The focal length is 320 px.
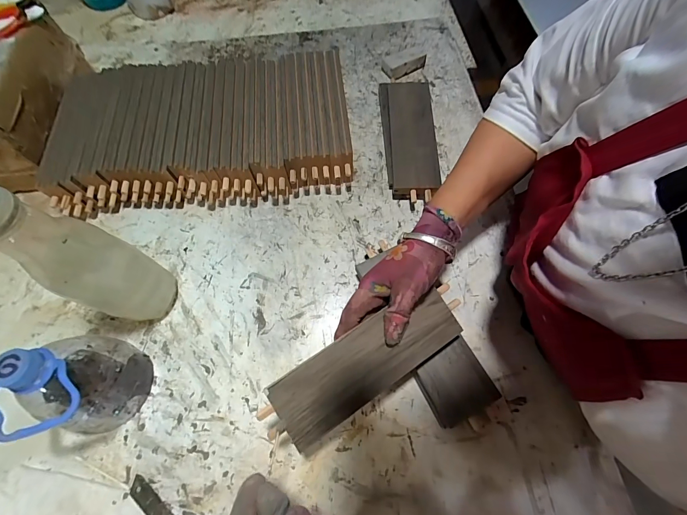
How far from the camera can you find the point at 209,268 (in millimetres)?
436

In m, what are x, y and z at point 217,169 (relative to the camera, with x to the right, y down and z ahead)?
(-0.167, -0.117, 0.428)

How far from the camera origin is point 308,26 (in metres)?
0.654

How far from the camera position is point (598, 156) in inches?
8.68

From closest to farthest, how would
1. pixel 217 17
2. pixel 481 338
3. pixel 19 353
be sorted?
pixel 19 353
pixel 481 338
pixel 217 17

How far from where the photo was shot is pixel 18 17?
1.479 feet

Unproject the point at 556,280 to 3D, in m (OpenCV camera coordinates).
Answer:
(0.179, 0.019, 0.270)

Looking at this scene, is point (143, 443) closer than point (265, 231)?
Yes

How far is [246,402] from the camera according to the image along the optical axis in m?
0.369

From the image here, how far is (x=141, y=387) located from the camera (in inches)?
14.10

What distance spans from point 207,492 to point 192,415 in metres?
0.078

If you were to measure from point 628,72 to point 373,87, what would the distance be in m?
0.420

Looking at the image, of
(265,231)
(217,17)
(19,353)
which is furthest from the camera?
(217,17)

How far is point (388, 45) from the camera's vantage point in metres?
0.589

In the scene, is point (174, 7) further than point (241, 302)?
Yes

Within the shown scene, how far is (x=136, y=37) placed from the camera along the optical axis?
0.683 meters

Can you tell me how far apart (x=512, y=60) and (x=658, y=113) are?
6.254 feet

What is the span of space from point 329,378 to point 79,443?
0.295 m

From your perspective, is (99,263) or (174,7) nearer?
(99,263)

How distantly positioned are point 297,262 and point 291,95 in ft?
0.843

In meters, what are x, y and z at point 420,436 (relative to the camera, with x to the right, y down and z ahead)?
(0.085, 0.197, 0.354)

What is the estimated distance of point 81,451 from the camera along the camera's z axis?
1.148 feet

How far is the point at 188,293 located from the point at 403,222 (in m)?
0.306
